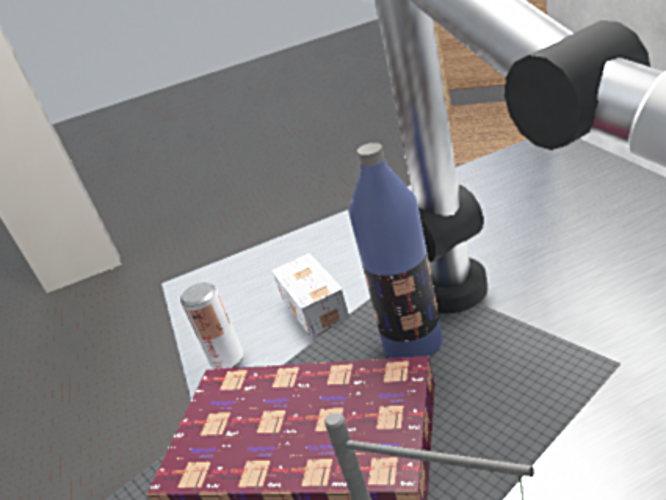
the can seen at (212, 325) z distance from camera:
92 centimeters
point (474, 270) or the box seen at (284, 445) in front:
The box seen at (284, 445)
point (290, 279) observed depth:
102 centimeters
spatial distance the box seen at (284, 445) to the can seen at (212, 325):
24 centimeters
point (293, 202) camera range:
282 centimeters
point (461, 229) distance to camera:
89 centimeters
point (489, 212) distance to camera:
116 centimeters
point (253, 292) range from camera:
113 centimeters
